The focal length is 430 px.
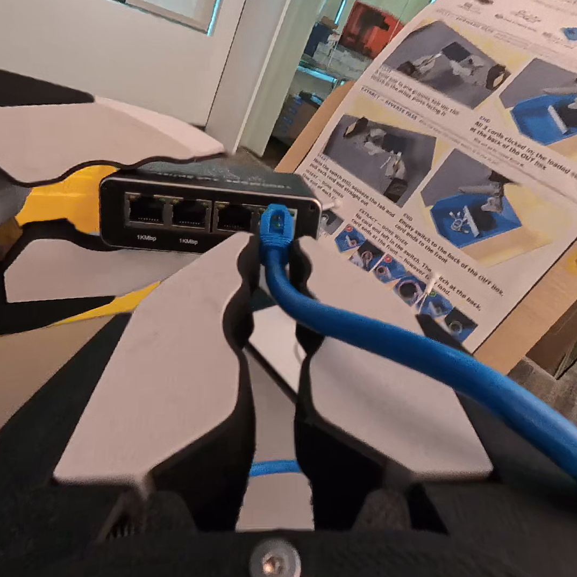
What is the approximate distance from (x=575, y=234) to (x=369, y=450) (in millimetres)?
399

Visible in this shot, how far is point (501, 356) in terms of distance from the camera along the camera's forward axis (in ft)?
1.312

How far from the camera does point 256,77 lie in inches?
128.74

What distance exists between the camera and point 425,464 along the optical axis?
0.067 m

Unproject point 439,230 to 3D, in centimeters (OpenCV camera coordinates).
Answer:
(15.3, -6.0, 43.5)

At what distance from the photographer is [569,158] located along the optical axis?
38.9cm

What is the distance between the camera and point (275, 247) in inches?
5.13

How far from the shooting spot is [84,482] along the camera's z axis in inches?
2.54

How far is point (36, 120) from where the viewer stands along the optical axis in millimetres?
148

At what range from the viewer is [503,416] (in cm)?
6.7

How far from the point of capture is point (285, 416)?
1.645 feet

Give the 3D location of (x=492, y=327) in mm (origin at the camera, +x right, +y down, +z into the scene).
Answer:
(188, 34, 404)

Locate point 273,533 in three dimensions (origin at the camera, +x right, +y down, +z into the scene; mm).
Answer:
(-2, 30, 55)
